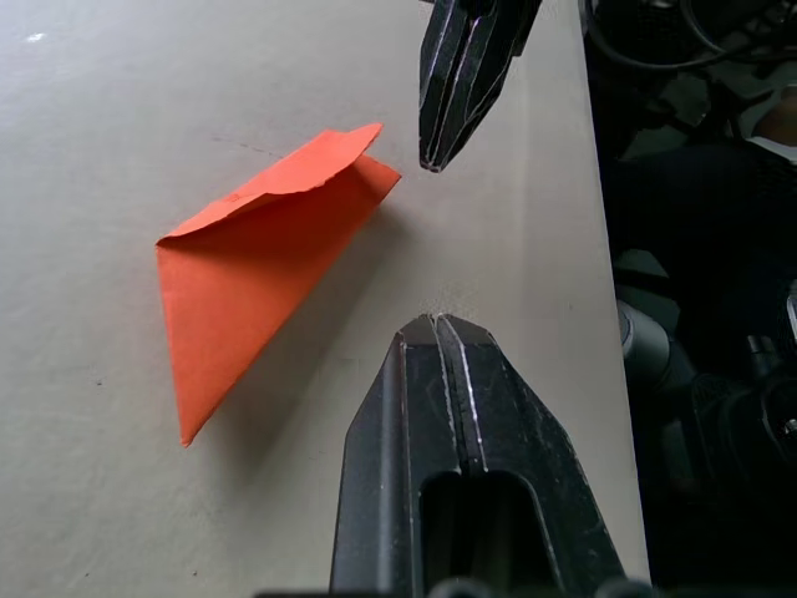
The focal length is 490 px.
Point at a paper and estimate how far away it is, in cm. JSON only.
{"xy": [239, 264], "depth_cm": 15.2}
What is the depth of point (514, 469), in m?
0.061
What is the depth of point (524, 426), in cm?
6.6
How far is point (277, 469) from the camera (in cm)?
14.0
